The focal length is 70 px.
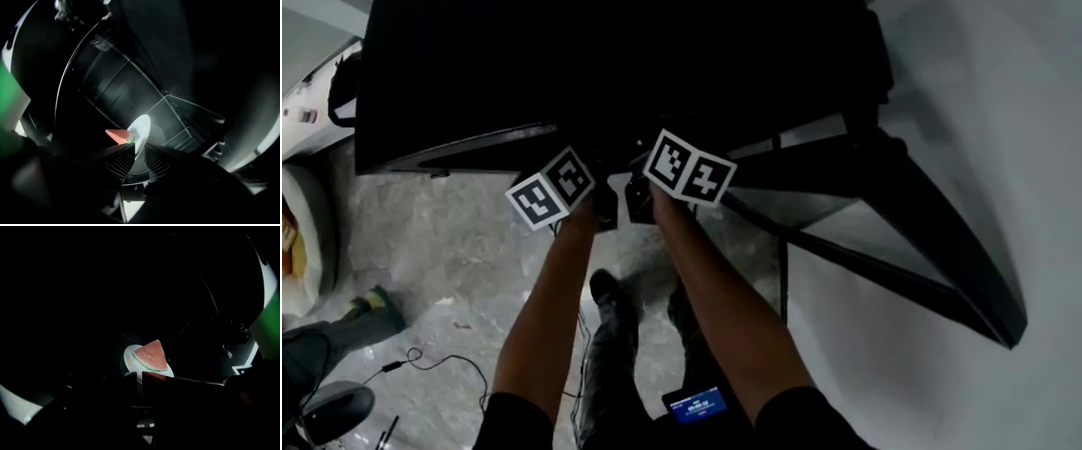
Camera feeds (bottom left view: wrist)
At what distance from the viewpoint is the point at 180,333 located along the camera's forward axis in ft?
1.080
